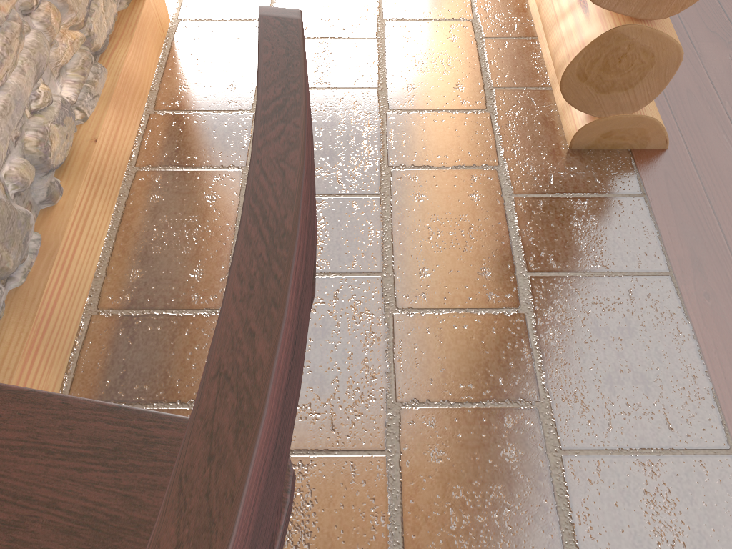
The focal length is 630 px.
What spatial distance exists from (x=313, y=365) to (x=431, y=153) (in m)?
0.85

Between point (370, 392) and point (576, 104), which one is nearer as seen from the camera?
point (370, 392)

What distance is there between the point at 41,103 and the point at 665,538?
1826 mm

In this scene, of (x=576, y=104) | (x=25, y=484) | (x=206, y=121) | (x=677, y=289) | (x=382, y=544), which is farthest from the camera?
(x=206, y=121)

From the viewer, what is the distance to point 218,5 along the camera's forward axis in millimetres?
2580

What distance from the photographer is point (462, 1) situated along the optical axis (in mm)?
2598

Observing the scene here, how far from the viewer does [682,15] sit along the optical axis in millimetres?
2540

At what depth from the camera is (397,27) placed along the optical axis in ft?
8.18

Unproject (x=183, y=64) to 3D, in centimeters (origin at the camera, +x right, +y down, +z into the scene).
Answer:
(-68, -78, 236)

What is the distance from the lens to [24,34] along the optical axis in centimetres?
152

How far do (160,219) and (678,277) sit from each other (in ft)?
4.99

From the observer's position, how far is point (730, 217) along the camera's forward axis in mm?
1925

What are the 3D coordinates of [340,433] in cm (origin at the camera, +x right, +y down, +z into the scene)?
(-6, 38, 153)

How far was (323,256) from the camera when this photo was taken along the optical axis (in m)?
1.84

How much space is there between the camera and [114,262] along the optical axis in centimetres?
183

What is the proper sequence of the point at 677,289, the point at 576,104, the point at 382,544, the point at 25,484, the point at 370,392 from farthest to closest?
the point at 576,104 → the point at 677,289 → the point at 370,392 → the point at 382,544 → the point at 25,484

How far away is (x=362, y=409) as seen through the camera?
61.6 inches

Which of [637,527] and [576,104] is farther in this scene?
[576,104]

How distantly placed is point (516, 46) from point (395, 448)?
1.65m

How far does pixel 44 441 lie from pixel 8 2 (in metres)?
1.25

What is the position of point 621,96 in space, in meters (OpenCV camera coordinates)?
(0.78, -0.54, 1.93)

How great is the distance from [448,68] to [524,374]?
1255 mm
